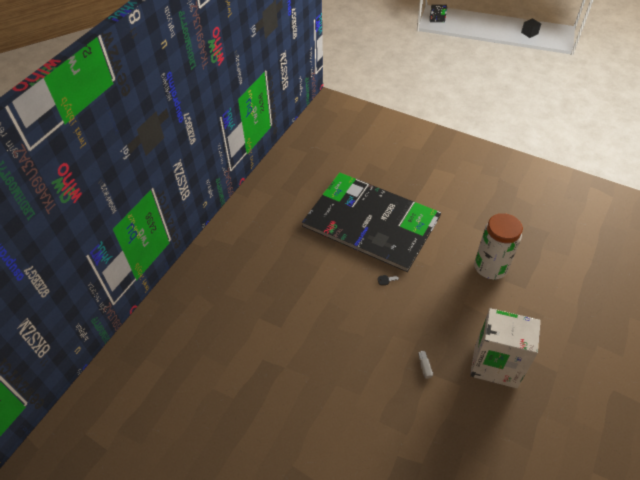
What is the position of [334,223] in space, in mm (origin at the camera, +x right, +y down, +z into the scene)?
(30, -34, 1226)

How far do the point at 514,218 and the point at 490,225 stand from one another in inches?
1.90

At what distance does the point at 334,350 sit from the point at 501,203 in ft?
1.627

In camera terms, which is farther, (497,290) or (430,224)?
(430,224)

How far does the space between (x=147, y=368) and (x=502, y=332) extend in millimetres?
603

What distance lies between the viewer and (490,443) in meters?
0.958

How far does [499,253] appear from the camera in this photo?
3.547 feet

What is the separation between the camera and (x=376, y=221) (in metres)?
1.228

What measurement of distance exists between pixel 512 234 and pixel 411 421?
1.208 feet

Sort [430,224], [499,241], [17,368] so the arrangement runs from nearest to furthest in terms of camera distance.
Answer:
[17,368], [499,241], [430,224]

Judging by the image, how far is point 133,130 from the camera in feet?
3.088

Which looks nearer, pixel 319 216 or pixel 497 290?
pixel 497 290

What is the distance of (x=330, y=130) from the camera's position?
1.421 metres

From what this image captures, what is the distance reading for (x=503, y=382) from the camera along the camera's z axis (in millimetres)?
1011

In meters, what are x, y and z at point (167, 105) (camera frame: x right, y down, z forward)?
(-0.253, -0.223, 0.994)

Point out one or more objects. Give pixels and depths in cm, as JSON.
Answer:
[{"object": "box", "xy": [505, 348], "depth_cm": 92.9}, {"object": "jar", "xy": [498, 246], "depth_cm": 106.8}]

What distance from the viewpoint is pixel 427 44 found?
2.848 metres

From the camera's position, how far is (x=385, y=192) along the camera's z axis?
127.7 centimetres
